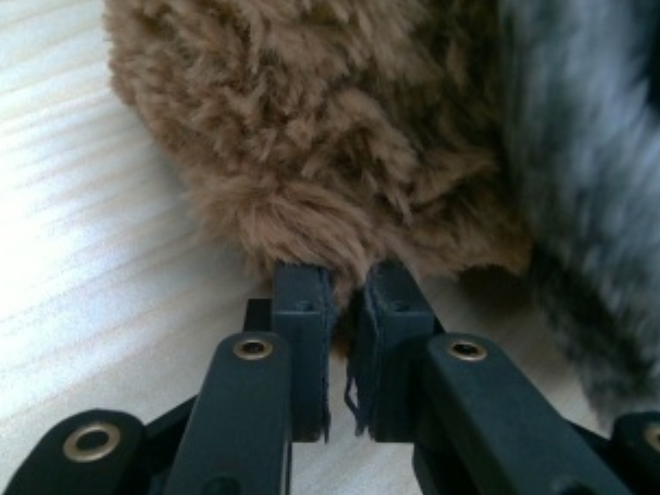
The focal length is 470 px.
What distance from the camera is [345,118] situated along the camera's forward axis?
85 millimetres

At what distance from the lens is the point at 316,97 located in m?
0.08

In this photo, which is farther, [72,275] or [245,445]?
[72,275]

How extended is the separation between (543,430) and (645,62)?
0.06 metres

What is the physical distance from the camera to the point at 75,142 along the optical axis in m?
0.13

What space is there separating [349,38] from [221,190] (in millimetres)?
36

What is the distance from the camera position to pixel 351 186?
93 mm

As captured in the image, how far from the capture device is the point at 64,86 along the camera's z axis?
0.14 m

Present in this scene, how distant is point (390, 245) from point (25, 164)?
101 millimetres

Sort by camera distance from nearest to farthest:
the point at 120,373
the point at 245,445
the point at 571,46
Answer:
1. the point at 245,445
2. the point at 571,46
3. the point at 120,373

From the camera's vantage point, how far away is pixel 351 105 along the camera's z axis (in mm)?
84

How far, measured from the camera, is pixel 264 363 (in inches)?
2.61

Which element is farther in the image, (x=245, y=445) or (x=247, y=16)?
(x=247, y=16)

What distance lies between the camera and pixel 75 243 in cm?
11.7

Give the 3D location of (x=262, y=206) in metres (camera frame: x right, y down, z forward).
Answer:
(-0.013, -0.008, 0.091)

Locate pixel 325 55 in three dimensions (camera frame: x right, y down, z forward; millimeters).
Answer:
(-1, -33, 81)

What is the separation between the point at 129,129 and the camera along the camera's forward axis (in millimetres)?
138

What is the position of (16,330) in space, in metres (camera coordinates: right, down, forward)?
(-0.072, 0.019, 0.103)

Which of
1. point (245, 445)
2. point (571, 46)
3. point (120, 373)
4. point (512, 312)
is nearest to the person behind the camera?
point (245, 445)

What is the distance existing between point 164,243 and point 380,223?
63mm

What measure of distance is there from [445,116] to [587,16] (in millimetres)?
25

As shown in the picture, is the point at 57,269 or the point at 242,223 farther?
the point at 57,269
